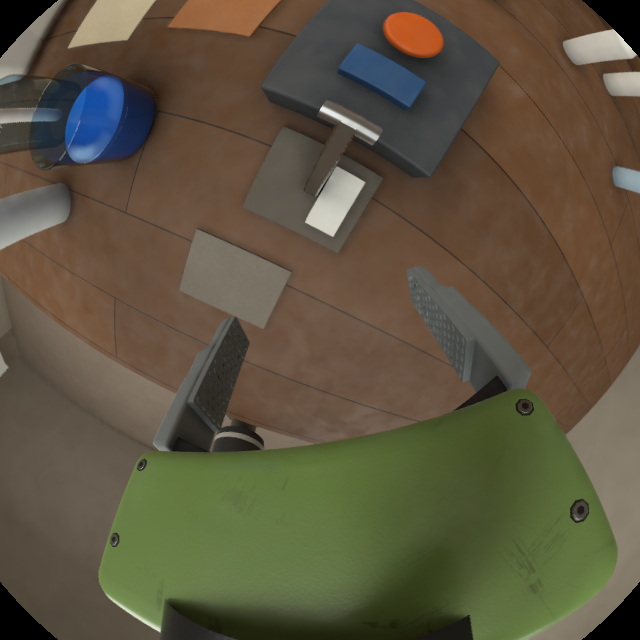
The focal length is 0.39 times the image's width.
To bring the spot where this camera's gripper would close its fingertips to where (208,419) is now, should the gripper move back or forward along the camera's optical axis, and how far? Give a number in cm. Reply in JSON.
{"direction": "back", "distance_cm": 5.1}

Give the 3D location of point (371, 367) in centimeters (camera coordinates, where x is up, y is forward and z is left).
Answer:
(-7.2, 36.9, -7.8)

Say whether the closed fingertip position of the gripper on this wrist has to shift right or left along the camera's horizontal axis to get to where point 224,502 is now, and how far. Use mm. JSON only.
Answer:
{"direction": "left", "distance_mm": 21}

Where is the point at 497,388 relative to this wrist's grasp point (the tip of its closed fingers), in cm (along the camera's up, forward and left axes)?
(-2.6, -8.9, -4.9)

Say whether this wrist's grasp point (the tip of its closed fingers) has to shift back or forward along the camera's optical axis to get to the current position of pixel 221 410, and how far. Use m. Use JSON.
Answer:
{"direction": "back", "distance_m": 0.040}

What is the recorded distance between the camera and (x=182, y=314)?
318 millimetres

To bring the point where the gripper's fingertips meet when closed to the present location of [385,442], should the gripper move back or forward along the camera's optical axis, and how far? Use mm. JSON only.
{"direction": "back", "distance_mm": 104}

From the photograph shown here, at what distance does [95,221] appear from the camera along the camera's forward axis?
236 mm

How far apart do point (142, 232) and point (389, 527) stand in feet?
1.19

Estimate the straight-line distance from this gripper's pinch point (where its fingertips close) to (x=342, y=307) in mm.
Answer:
172

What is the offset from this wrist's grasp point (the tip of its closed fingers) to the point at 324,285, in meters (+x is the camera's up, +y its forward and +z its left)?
(0.035, 0.154, -0.004)

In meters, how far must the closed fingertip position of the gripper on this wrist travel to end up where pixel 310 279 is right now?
0.16

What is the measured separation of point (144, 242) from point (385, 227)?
1.004ft

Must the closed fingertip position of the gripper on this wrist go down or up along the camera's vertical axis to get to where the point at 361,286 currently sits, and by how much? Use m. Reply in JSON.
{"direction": "up", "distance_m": 0.034}

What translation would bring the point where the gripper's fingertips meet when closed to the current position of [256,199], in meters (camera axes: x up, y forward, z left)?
(0.122, 0.093, 0.069)

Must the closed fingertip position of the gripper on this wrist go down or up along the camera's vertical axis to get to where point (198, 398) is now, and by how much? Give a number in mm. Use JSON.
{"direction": "down", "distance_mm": 39}

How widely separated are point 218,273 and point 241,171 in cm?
12.5

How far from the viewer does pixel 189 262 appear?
0.28m

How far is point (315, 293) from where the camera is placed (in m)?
0.31

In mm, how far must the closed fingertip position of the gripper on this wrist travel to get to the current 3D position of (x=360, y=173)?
172
